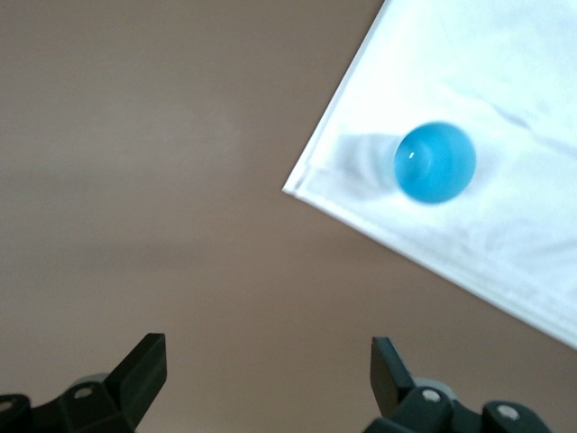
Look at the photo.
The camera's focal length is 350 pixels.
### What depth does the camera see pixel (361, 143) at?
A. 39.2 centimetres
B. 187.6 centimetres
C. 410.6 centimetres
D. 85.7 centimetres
A

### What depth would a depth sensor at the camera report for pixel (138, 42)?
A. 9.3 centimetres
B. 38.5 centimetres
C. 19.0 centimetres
B

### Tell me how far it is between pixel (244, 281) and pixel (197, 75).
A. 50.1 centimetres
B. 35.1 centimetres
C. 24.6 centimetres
C

